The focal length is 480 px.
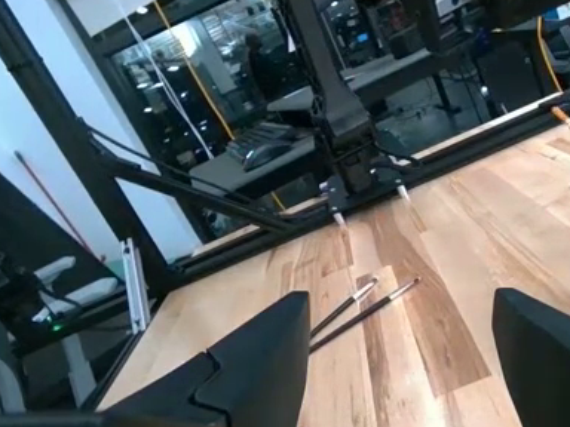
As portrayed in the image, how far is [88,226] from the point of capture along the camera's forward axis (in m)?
3.15

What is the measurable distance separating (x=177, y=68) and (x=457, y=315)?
3.56 m

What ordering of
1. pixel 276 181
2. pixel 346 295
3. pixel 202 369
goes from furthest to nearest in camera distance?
1. pixel 276 181
2. pixel 346 295
3. pixel 202 369

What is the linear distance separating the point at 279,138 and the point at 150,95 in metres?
2.67

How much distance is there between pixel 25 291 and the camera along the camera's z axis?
34.99 inches

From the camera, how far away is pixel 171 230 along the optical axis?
3.50m

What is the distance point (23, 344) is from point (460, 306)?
2.566ft

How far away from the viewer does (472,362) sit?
34.0cm

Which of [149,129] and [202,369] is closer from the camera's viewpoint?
[202,369]

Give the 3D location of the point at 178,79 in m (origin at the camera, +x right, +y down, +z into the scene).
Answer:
(-0.739, -0.962, 3.674)

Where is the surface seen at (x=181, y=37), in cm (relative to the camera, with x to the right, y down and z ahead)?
(-70.3, -123.5, 359.9)

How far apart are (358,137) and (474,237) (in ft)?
0.90

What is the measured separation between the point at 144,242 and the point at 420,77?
0.76 meters

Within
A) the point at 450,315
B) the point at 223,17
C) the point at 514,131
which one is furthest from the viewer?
the point at 223,17

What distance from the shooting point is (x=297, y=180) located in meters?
1.15

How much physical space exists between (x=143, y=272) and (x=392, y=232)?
1.309 ft

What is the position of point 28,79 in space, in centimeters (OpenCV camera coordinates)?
(-32.5, -17.3, 69.2)

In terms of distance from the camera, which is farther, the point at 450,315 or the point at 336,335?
the point at 336,335

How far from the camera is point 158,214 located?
3.47 meters

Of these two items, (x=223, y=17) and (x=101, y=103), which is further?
(x=223, y=17)

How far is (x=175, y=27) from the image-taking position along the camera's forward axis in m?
3.58

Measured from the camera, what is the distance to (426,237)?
0.56 m

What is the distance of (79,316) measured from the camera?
34.27 inches
